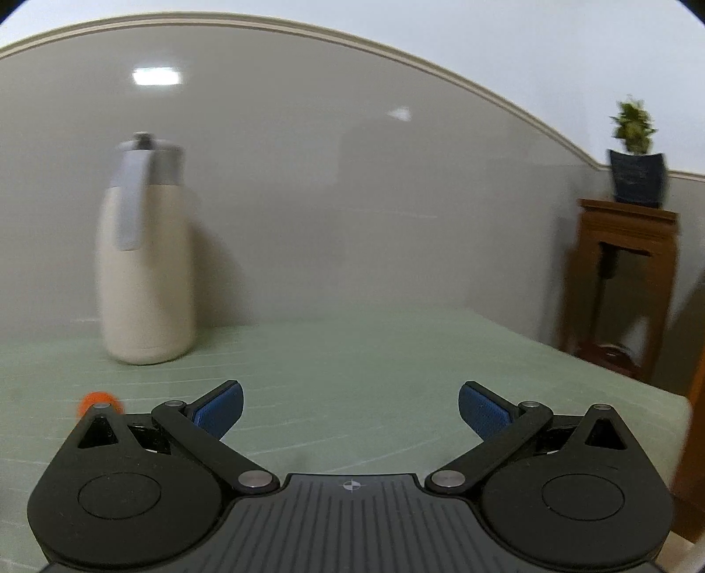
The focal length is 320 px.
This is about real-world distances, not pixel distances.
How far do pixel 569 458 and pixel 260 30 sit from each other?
63.8 cm

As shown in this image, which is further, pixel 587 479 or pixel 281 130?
pixel 281 130

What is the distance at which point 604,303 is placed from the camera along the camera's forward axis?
944 millimetres

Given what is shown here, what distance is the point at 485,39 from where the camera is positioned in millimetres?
598

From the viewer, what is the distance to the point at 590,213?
0.712 m

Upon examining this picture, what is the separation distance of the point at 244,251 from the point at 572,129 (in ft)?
3.597

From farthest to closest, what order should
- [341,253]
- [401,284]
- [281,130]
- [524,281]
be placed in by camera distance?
[524,281]
[401,284]
[341,253]
[281,130]

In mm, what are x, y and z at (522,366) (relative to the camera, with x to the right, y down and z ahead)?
(238, 86, 409)

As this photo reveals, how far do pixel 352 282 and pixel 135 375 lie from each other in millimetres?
388

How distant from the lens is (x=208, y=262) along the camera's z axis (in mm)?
470

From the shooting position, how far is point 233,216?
47.0 centimetres

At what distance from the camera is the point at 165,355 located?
0.341 meters

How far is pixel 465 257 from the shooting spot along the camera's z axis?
2.257 ft

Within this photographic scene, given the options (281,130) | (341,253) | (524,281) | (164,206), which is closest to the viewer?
(164,206)

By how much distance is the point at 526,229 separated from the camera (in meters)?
0.766

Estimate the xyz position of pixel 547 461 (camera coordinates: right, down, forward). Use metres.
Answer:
(0.042, 0.034, 0.056)

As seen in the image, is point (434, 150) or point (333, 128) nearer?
point (333, 128)

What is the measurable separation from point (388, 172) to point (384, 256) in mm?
155

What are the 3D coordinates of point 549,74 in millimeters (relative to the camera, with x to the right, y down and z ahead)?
(638, -741, 721)

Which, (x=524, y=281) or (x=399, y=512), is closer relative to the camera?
(x=399, y=512)

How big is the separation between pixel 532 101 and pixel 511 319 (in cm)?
63.7

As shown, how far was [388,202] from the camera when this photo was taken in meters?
0.578

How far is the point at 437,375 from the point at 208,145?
457 millimetres
